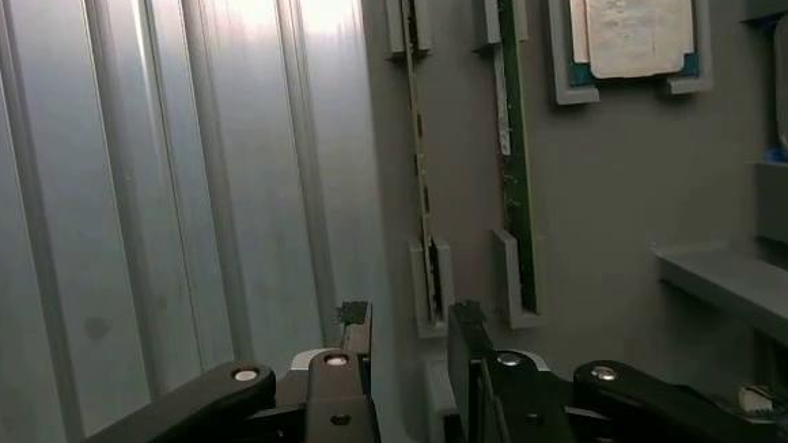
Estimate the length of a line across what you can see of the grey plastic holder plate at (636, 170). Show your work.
True size ≈ 16.6 cm
Edge pixels: (379, 178), (764, 146)
Size in the image = √((764 − 379)² + (178 − 146)²) = 386 px
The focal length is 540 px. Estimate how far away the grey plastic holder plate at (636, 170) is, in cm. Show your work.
Depth = focal length × true size / size in the image = 540 × 16.6 / 386 = 23.2 cm
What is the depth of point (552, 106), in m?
0.224
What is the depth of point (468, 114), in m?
0.224
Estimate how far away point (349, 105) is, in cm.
23.2
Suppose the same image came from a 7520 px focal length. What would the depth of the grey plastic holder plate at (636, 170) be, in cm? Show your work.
Depth = focal length × true size / size in the image = 7520 × 16.6 / 386 = 323.4 cm
